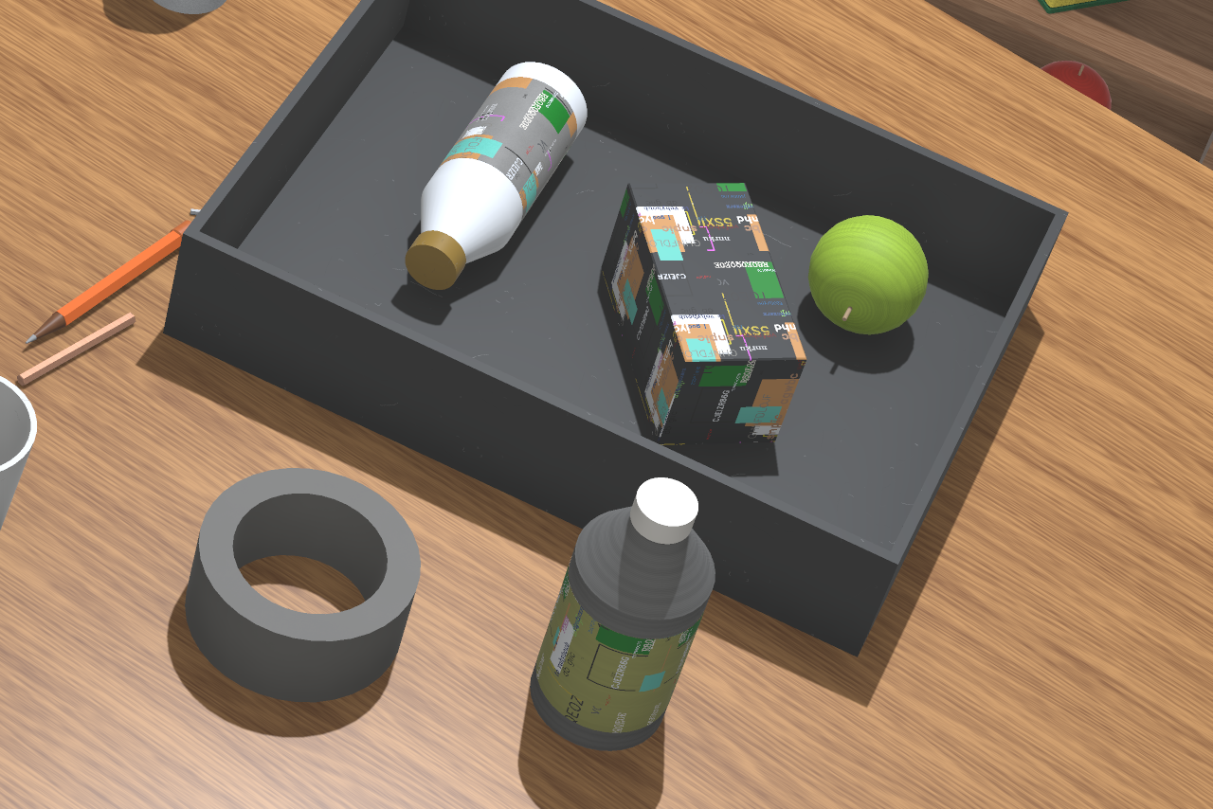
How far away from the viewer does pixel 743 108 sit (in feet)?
6.808

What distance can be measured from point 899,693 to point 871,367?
22.6cm

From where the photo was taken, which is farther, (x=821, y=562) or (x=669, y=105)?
(x=669, y=105)

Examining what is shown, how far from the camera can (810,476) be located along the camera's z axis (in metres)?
1.963

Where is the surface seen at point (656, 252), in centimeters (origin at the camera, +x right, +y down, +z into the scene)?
(2.6, -8.1, 195.4)

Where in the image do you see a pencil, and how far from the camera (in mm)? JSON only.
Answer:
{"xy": [112, 282], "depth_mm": 1934}

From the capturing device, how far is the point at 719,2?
2.215m

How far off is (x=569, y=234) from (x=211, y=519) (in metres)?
0.342

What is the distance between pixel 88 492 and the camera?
6.062 ft

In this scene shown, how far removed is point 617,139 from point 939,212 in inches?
7.47

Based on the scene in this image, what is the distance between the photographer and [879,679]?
1882mm

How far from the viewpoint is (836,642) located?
1.887 meters

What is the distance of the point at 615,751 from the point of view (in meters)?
1.812

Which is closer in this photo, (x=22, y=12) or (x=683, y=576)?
(x=683, y=576)

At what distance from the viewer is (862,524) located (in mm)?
1948

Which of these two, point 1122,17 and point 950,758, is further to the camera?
point 1122,17

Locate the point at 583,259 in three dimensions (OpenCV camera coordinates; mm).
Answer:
(-13, -80, 2035)

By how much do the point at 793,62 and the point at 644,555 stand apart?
0.546 meters
